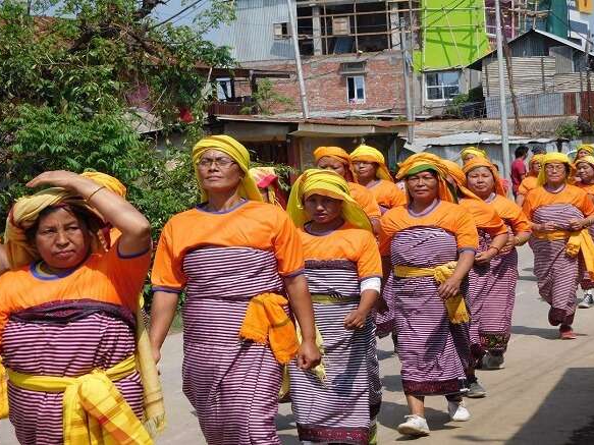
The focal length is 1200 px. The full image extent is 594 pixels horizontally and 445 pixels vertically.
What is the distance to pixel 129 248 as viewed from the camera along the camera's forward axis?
15.0ft

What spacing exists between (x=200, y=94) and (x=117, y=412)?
459 inches

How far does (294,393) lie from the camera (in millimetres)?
7028

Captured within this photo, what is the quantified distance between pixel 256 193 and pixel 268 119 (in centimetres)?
1543

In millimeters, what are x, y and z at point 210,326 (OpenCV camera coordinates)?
(-410, 493, 5705)

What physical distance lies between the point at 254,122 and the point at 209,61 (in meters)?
5.20

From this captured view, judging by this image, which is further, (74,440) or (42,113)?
(42,113)

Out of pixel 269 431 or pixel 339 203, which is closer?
pixel 269 431

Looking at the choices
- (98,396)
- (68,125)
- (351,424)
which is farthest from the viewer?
(68,125)

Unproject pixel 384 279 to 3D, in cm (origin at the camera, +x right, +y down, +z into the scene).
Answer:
(66, 43, 911)

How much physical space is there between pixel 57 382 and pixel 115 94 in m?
10.2

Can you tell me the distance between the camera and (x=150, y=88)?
15735mm

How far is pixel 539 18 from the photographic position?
6282 cm

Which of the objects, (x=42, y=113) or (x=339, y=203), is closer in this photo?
(x=339, y=203)

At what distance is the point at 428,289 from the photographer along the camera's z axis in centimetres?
811

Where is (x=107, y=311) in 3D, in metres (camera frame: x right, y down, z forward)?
(-0.73, 0.34, 4.61)

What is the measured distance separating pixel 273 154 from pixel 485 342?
43.4ft

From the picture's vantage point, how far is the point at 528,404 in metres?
8.87

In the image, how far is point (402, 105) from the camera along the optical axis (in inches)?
1963

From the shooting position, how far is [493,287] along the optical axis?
10.4 metres

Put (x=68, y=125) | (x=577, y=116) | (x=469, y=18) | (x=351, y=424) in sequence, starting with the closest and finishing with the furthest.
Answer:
(x=351, y=424) → (x=68, y=125) → (x=577, y=116) → (x=469, y=18)

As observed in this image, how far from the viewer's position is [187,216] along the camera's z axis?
230 inches

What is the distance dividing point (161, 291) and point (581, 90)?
4437cm
